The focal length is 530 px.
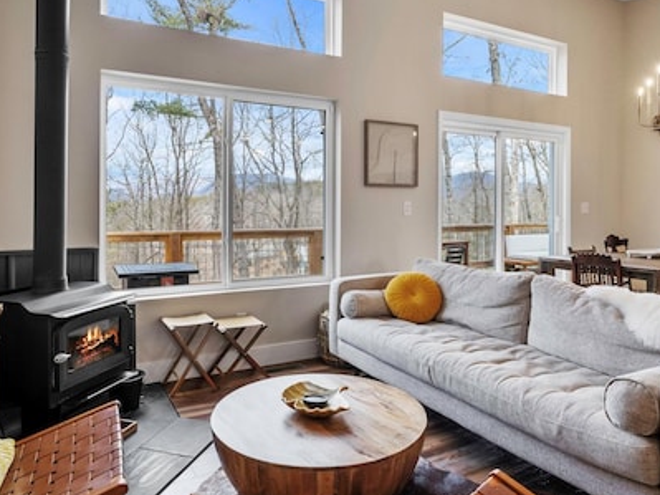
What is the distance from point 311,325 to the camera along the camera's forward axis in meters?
4.23

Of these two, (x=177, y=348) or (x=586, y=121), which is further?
(x=586, y=121)

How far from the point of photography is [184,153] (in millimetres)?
3694

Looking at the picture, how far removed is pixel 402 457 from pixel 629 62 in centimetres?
617

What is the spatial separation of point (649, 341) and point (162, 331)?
2.79 metres

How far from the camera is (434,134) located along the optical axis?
15.7ft

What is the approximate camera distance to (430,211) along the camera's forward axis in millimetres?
4834

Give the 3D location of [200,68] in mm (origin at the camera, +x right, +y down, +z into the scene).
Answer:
(-907, -1256, 3591)

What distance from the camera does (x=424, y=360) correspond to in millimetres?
2876

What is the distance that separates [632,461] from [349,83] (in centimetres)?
325

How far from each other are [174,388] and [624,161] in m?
5.72

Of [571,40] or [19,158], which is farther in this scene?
[571,40]

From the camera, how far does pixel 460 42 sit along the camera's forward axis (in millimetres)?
5061

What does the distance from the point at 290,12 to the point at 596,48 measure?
3914mm

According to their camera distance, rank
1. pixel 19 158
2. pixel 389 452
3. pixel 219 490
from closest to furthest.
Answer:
pixel 389 452, pixel 219 490, pixel 19 158

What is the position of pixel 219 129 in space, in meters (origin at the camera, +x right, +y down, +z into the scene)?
(-0.82, -0.87, 3.80)

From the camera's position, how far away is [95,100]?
3.23 meters

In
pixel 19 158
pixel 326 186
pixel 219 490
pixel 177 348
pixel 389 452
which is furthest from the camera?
pixel 326 186

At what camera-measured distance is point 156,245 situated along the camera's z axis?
12.0 ft

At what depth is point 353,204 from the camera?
14.3 feet

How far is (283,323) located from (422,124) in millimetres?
2144

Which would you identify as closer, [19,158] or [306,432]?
[306,432]

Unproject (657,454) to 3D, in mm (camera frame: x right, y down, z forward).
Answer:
(1107, 694, 1882)
